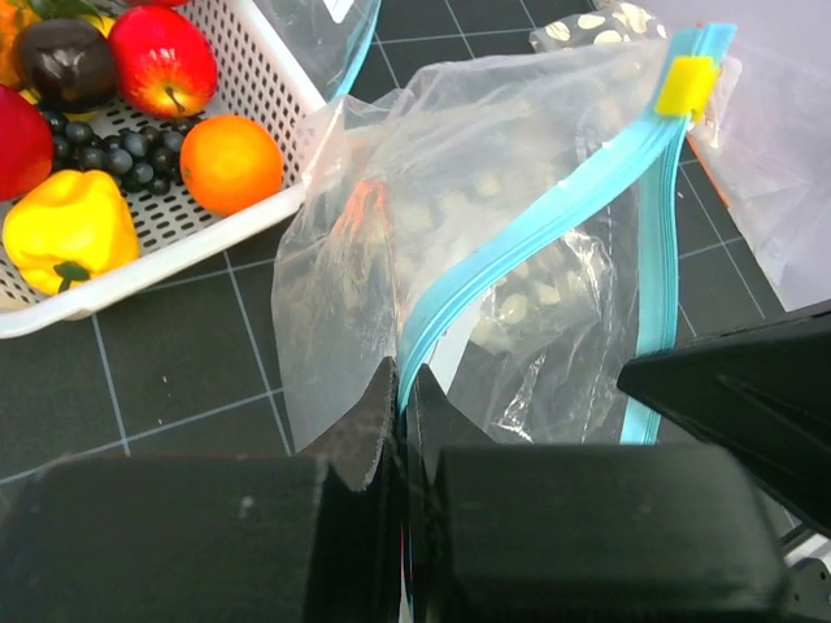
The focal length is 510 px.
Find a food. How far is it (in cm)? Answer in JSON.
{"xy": [169, 72], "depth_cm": 38.2}
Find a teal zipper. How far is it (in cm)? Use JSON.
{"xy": [639, 148], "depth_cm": 12.6}
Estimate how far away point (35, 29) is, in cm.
33.8
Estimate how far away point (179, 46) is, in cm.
38.2
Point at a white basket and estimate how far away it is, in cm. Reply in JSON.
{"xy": [264, 85], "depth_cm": 39.7}
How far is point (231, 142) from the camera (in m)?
0.369
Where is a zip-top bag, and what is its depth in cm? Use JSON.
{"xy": [483, 256], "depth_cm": 12.4}
